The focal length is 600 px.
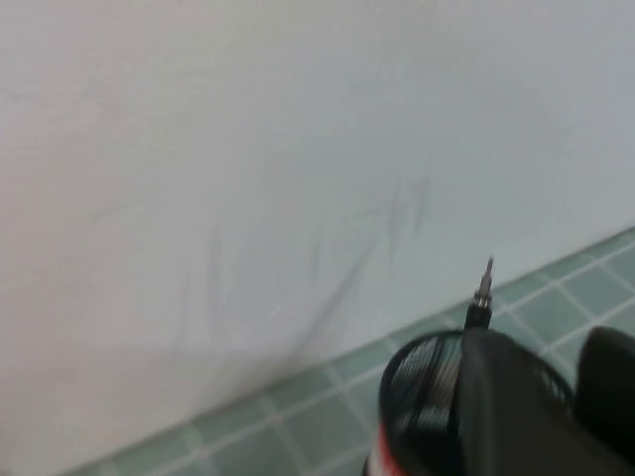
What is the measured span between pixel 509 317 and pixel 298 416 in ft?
0.621

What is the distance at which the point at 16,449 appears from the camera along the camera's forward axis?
1.031ft

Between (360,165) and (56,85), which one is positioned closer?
(56,85)

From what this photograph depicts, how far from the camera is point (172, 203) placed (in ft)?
0.885

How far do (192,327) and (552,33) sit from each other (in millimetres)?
257

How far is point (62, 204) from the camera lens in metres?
0.242

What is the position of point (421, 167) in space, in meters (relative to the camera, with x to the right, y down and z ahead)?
(0.061, -0.049, 0.346)

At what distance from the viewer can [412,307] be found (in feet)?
1.429

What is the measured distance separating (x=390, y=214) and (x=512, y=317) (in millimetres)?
170

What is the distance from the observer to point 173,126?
24.7 centimetres

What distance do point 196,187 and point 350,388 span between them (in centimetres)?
18.9

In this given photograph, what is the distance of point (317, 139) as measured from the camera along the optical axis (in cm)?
29.5

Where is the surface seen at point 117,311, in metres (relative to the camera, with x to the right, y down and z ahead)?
(-0.094, 0.029, 0.290)

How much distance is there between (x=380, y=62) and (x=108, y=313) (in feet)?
0.576

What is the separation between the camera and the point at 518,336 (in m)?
0.454

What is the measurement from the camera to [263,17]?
24.0cm

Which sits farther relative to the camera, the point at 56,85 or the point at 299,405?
the point at 299,405

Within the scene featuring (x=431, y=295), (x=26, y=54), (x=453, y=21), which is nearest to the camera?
(x=26, y=54)

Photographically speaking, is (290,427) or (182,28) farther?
(290,427)

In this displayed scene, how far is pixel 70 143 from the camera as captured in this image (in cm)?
22.9

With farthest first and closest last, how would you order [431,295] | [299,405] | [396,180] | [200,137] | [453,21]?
[431,295] > [299,405] > [396,180] > [453,21] > [200,137]

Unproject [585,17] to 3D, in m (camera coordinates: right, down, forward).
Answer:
(0.155, -0.134, 0.346)
